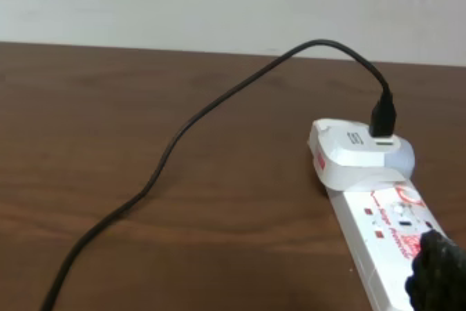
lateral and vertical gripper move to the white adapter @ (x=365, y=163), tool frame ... right 5 inches, down 4 inches
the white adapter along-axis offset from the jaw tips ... 8 inches
